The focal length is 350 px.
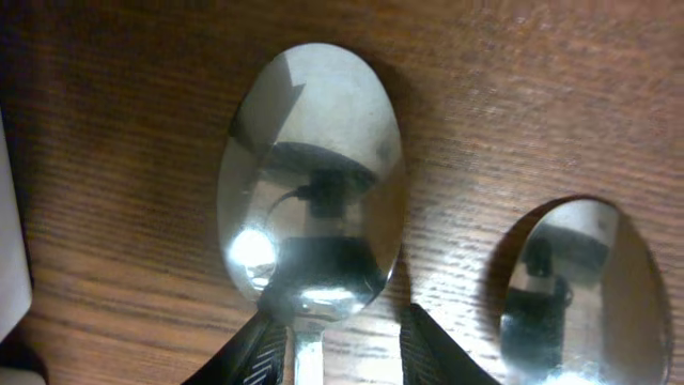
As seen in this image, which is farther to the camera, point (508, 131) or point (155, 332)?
point (155, 332)

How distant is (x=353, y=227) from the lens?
8.0 cm

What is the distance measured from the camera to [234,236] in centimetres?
8.5

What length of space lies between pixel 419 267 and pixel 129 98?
0.085 metres

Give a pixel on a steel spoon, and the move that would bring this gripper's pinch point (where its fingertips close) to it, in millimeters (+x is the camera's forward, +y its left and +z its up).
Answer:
[313, 160], offset (-18, 5, 42)

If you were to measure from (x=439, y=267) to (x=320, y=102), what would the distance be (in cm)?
5.5

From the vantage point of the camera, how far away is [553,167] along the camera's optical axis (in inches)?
3.32

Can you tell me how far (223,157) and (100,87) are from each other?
3.4 centimetres

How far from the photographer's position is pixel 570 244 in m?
0.089

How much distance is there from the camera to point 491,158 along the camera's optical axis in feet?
0.277

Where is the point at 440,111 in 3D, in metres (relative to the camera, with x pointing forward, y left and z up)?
(0.082, -0.024, 0.019)

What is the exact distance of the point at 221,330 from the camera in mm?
104

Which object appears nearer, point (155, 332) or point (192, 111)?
point (192, 111)

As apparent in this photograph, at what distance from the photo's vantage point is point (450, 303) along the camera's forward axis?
0.097 meters

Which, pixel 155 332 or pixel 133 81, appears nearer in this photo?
pixel 133 81

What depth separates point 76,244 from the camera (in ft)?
0.319

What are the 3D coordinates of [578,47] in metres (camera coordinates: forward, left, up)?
(0.076, -0.053, 0.032)
